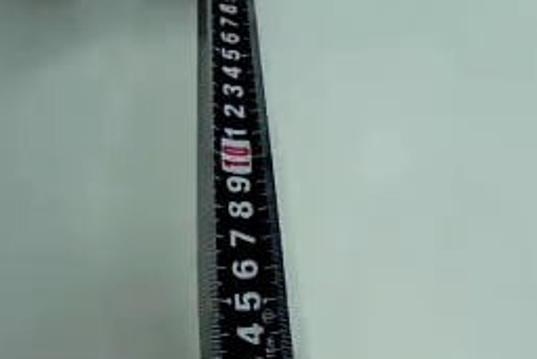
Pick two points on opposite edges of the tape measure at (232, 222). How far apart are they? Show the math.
Physical size ~ 2.3 cm
Edge pixels: (205, 225), (278, 218)
Apparent size = sqrt((278 - 205)**2 + (225 - 218)**2) = 73 px
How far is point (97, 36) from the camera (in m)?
0.192
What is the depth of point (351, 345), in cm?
13.6
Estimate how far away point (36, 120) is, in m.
0.174
